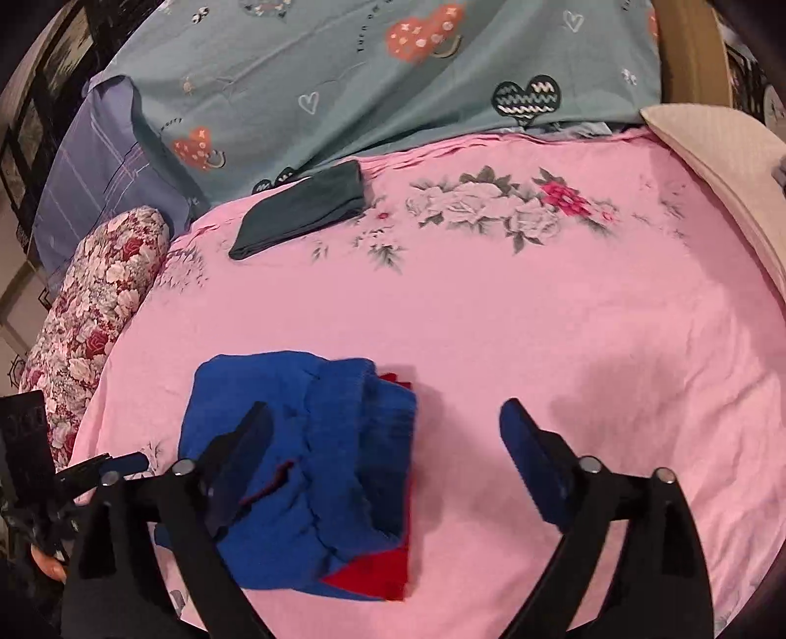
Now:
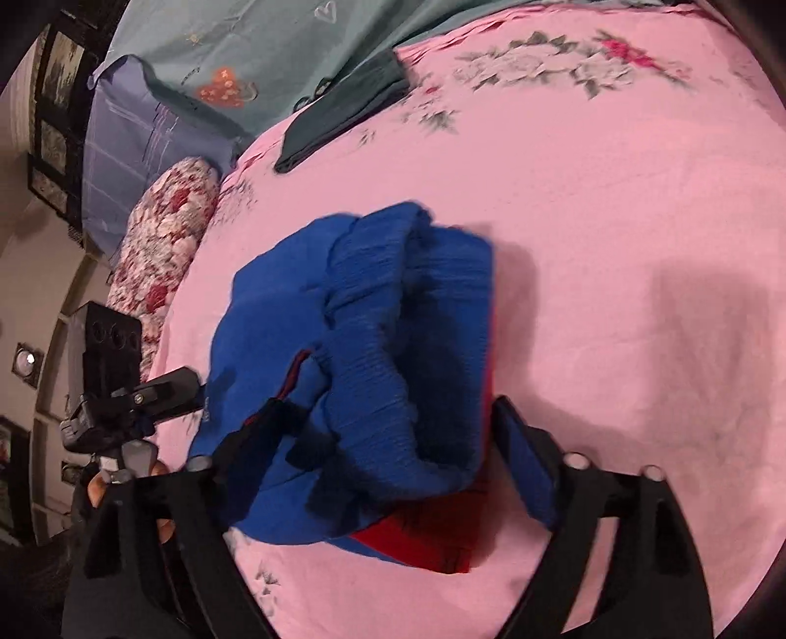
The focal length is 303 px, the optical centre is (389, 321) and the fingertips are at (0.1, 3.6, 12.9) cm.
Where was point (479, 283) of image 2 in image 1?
[407, 426]
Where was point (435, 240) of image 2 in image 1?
[379, 392]
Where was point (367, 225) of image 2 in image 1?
[333, 376]
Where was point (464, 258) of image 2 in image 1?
[399, 408]
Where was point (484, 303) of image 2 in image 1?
[405, 439]
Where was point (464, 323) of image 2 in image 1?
[397, 452]
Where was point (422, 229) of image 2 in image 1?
[370, 384]
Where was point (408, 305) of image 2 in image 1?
[361, 440]
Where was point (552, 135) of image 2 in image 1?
[476, 291]
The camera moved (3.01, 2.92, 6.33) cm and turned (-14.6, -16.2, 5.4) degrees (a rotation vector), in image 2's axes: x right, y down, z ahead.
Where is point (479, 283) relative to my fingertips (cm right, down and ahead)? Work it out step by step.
Same point in image 1: (407, 426)
Lens distortion: too large to triangulate
Estimated depth ≈ 11.5 cm
Right of the camera = (x - centre x) × depth / focal length = (479 - 389) × 11.5 / 303 = 3.4 cm
Down from the camera = (y - centre y) × depth / focal length = (283 - 321) × 11.5 / 303 = -1.4 cm
From the fingertips = (right, down, depth) - fingertips = (3.4, -1.4, 11.5) - (0.1, 3.6, 12.9) = (3.3, -5.0, -1.4) cm
Between the fingers? no
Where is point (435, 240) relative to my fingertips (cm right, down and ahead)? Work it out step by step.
Same point in image 1: (379, 392)
Lens distortion: small
Without the rotation = (379, 392) rotated by (14.6, 16.2, -5.4) degrees = (469, 311)
Shift in y = 311 - 240 = 71 px
Pixels from centre = 311 - 321 = -10 px
Depth = (focal length × move down - pixels from centre × move ahead) / shift = (303 × 2.92 - (-10) × 6.33) / 71 = (884.76 - (-63.3)) / 71 = 948.06 / 71 = 13.4 cm
Right of the camera = (x - centre x) × depth / focal length = (435 - 389) × 13.4 / 303 = 2.0 cm
Down from the camera = (y - centre y) × depth / focal length = (240 - 321) × 13.4 / 303 = -3.6 cm
From the fingertips = (right, down, depth) - fingertips = (2.0, -3.6, 13.4) - (0.1, 3.6, 12.9) = (1.9, -7.2, 0.5) cm
Between the fingers? no
